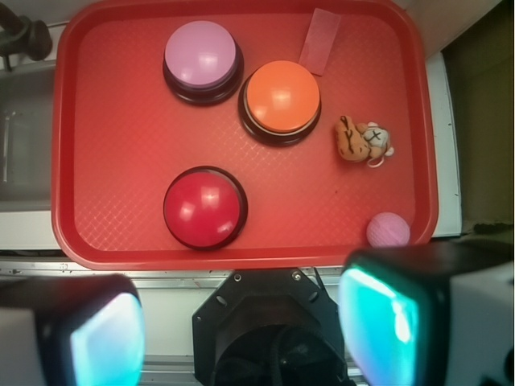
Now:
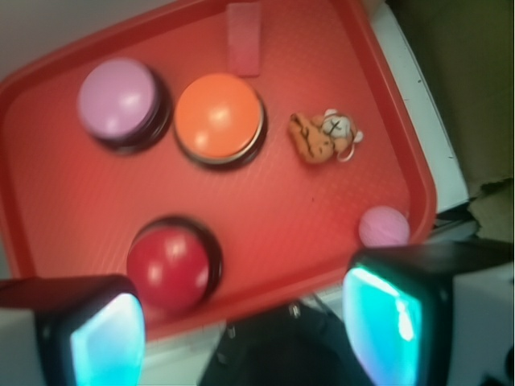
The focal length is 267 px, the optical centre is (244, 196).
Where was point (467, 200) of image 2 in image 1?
[459, 234]
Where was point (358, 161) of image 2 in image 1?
[382, 172]
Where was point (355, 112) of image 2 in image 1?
[391, 131]
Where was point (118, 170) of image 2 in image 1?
[178, 116]
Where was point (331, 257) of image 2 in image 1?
[336, 245]
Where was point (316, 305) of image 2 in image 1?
[313, 277]
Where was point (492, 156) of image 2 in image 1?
[491, 202]
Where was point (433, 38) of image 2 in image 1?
[471, 92]
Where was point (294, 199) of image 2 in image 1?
[320, 186]
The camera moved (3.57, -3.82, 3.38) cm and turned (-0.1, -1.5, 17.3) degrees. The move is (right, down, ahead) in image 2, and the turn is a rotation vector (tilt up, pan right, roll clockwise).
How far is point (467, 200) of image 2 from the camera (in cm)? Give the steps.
Same point in image 1: (459, 234)
Lens distortion: too large to triangulate
Depth ≈ 25.2 cm
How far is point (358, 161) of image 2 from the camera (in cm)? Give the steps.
Same point in image 1: (382, 172)
Lens distortion: small
Without the rotation = (382, 172) rotated by (0.1, 1.5, -17.3) degrees = (377, 130)
Disparity in y = 130 − 161 = -31 px
Pixels from centre = 130 − 196 = -66 px
Depth = (focal length × move down − pixels from centre × move ahead) / disparity = (267 × (-3.82) − (-66) × 3.38) / (-31) = (-1019.94 − (-223.08)) / (-31) = -796.86 / (-31) = 25.7 cm
